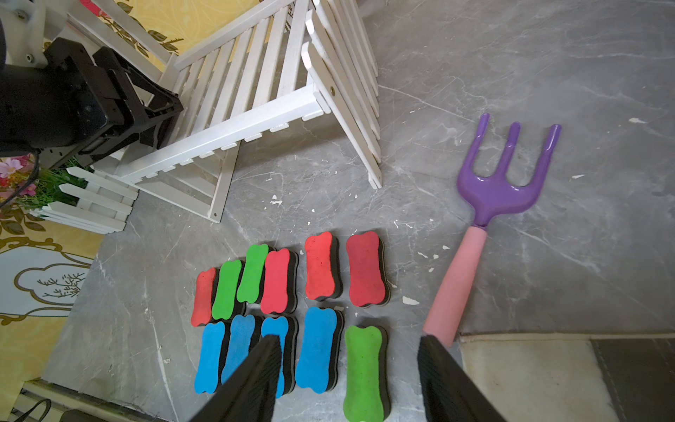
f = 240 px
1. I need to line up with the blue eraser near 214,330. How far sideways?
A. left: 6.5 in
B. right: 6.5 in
A
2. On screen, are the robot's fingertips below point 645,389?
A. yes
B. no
B
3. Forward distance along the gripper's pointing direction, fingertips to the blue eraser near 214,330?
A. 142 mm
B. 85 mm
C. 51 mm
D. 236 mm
A
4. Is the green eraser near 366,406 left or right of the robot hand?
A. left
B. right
B
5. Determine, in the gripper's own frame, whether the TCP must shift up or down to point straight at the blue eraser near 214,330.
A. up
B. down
B
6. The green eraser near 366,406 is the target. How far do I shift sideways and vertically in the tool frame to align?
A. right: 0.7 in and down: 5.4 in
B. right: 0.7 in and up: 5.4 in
A
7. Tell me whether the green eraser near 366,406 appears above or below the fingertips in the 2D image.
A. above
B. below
B
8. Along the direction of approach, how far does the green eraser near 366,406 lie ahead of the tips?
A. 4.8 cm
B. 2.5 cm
A
